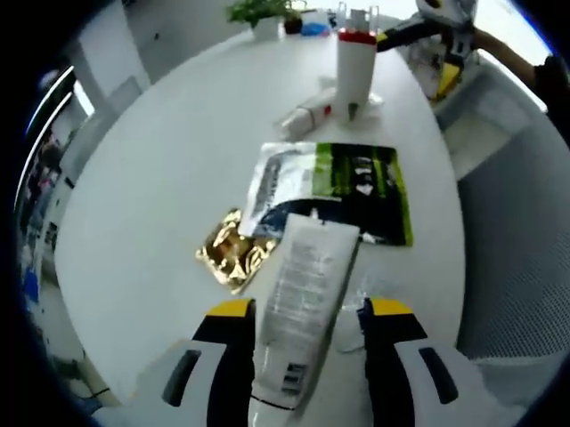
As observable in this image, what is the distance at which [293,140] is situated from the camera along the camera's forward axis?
0.211 m

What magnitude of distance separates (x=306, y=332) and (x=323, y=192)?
0.120 metres

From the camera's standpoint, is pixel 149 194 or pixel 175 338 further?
pixel 149 194

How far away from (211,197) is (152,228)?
0.307ft

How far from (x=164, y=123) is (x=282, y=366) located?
0.466 m

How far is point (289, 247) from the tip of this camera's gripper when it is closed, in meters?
0.036

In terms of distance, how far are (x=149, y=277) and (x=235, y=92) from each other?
0.349 metres

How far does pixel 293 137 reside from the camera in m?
0.207

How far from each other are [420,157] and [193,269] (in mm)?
285

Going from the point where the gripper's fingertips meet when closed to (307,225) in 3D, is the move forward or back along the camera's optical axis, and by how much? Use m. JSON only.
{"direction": "forward", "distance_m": 0.031}

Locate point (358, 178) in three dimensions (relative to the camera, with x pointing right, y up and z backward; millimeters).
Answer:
(55, 41, -180)

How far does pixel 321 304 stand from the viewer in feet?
0.389

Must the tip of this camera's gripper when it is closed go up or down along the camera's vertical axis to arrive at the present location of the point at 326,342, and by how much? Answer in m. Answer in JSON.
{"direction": "down", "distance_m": 0.046}

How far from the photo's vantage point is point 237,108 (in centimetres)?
26.3

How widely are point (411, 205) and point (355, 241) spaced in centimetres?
7.6

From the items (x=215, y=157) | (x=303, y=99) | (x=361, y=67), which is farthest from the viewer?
(x=303, y=99)

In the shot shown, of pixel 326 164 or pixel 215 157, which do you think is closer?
pixel 326 164

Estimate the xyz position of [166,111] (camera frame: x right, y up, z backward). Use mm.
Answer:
(-336, 266, -317)

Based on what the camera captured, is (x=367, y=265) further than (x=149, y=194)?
No

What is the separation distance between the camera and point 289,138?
0.682 ft

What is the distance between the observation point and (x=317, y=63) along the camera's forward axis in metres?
0.341

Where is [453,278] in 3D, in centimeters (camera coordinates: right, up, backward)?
(14.5, -5.7, -13.2)

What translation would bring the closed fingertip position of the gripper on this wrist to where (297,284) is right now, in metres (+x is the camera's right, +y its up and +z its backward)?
(-0.002, 0.005, -0.004)

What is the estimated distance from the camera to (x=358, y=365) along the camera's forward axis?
4.46 inches

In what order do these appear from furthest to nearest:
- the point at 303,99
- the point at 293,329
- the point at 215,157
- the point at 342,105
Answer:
1. the point at 303,99
2. the point at 215,157
3. the point at 342,105
4. the point at 293,329

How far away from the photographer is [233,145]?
0.221 m

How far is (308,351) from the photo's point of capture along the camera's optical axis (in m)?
0.103
